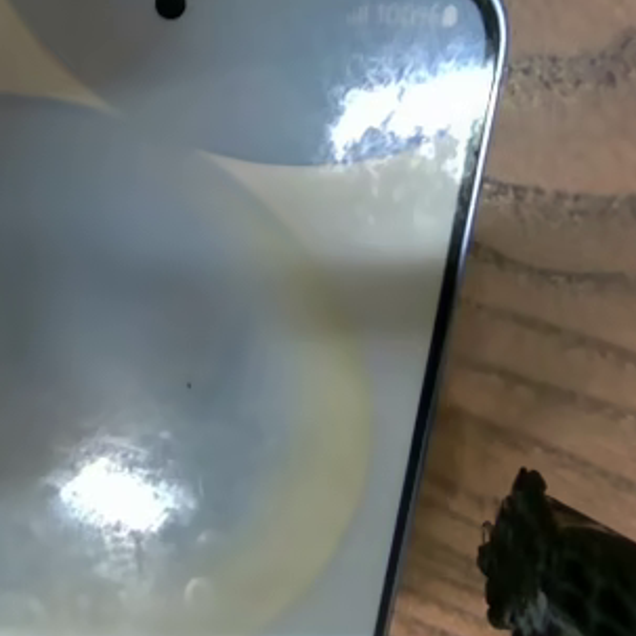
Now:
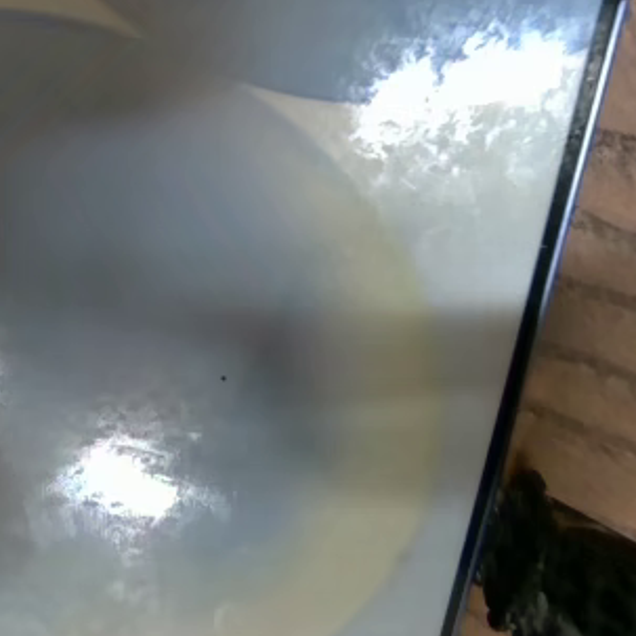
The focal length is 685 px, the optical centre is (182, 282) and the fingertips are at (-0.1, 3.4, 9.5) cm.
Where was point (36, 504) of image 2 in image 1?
[33, 495]
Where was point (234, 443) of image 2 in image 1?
[198, 438]
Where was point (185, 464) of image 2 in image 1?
[158, 459]
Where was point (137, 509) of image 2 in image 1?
[118, 497]
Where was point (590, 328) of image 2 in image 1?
[499, 345]
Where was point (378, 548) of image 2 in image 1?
[323, 528]
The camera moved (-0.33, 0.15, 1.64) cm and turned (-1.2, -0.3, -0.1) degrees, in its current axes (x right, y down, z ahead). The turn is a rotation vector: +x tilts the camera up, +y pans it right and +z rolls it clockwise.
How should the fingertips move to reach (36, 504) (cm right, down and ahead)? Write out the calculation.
Match in image 1: (33, 495)
Lens distortion: small
Without the rotation = (33, 495) rotated by (1.2, 0.3, 0.1) degrees = (37, 479)
Shift in y = 479 - 504 = -25 px
Pixels from centre = 479 - 282 = 197 px
Depth = (focal length · move down - pixels from centre · move ahead) / shift = (685 · 0.15 - 197 · 1.64) / (-25) = (102.75 - 323.08) / (-25) = -220.33 / (-25) = 8.8 cm
Right of the camera = (x - centre x) · depth / focal length = (36 - 182) · 8.8 / 685 = -1.9 cm
Down from the camera = (y - centre y) · depth / focal length = (504 - 282) · 8.8 / 685 = 2.9 cm
Offset = (right, down, depth) - fingertips = (-1.9, 2.9, 8.8) - (-0.1, 3.4, 9.5) = (-1.8, -0.5, -0.7) cm
Between the fingers? yes
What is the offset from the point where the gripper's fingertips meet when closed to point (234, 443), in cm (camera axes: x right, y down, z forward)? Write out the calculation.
Match in image 1: (198, 438)
Lens distortion: small
Without the rotation = (198, 438) rotated by (1.2, 0.3, 0.1) degrees = (201, 423)
Shift in x = 201 - 234 = -33 px
Pixels from centre = 201 - 182 = 19 px
Depth = (focal length · move right - pixels from centre · move ahead) / shift = (685 · (-0.33) - 19 · 1.64) / (-33) = (-226.05 - 31.16) / (-33) = -257.21 / (-33) = 7.8 cm
Right of the camera = (x - centre x) · depth / focal length = (234 - 182) · 7.8 / 685 = 0.6 cm
Down from the camera = (y - centre y) · depth / focal length = (443 - 282) · 7.8 / 685 = 1.8 cm
Offset = (right, down, depth) - fingertips = (0.6, 1.8, 7.8) - (-0.1, 3.4, 9.5) = (0.7, -1.6, -1.7) cm
Between the fingers? no
